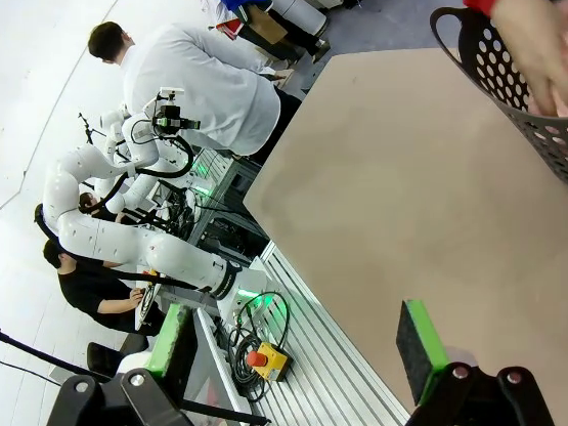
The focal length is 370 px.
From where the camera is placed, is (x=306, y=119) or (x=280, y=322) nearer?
(x=280, y=322)

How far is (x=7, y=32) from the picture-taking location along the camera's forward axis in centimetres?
282.4

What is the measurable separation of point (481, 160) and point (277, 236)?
1.823 ft

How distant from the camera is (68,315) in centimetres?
342.8

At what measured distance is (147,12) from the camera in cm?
336.9

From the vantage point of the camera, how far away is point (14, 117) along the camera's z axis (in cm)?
322.3

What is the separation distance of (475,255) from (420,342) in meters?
0.405

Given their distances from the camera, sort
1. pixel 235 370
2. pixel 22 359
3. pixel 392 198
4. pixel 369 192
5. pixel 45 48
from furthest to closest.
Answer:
pixel 45 48, pixel 22 359, pixel 235 370, pixel 369 192, pixel 392 198

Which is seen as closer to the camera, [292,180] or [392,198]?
[392,198]

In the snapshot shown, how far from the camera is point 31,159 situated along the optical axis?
11.352 feet

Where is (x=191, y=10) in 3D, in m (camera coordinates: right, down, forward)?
(-0.994, -2.180, 3.510)

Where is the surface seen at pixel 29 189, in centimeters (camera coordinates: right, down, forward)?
(-291.7, -26.0, 354.4)

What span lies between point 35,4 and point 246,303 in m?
3.932

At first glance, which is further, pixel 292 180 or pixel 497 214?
pixel 292 180

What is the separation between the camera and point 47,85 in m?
3.251

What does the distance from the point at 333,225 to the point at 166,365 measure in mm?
674

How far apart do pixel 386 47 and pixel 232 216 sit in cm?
180.9

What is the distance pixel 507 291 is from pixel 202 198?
2.167 m

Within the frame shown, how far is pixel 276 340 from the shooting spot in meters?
0.993

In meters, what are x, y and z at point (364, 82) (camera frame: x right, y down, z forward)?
(0.217, -0.350, 0.938)

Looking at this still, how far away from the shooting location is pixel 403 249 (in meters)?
0.587

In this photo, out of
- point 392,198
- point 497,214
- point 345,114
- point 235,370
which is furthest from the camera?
point 235,370

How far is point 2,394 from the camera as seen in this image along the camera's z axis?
6.976ft
